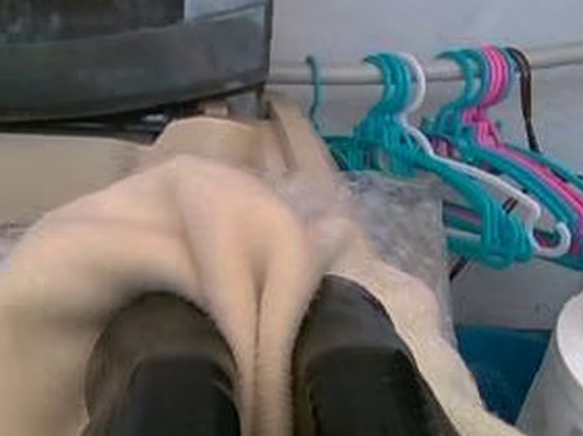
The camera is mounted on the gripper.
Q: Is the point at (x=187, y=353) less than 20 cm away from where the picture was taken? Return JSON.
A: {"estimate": true}
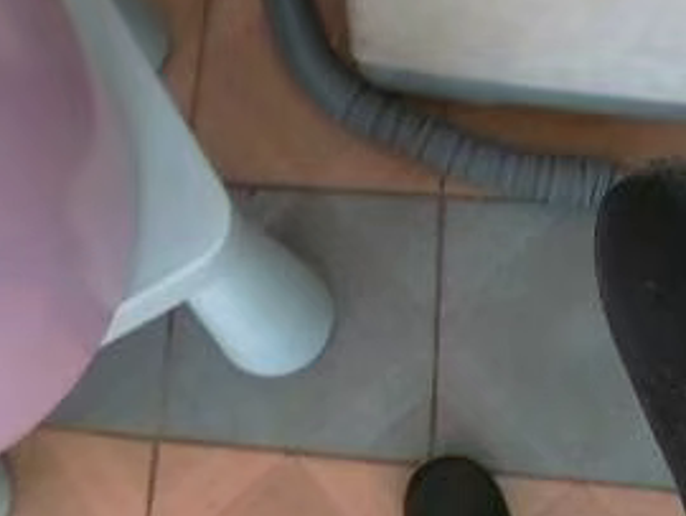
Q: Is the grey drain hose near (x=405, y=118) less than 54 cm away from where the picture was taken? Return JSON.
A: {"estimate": false}
